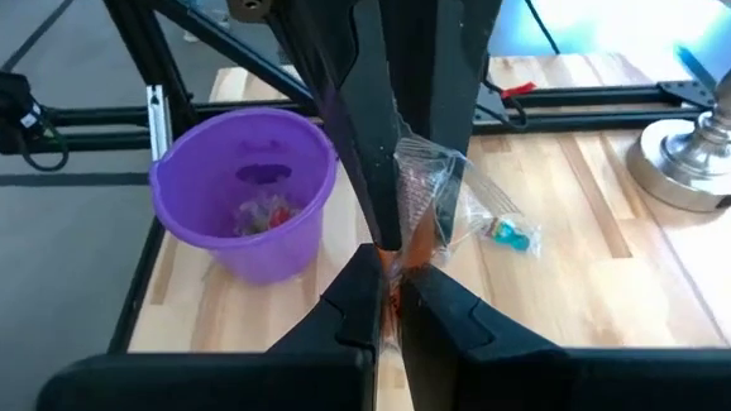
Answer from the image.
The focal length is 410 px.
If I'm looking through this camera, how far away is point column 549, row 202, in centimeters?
50.7 cm
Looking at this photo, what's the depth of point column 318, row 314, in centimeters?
7.0 cm
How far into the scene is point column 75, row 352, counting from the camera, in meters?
1.231 m
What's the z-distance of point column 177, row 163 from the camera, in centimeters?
39.7 cm
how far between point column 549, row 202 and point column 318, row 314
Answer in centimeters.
49.7 cm
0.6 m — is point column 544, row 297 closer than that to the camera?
yes
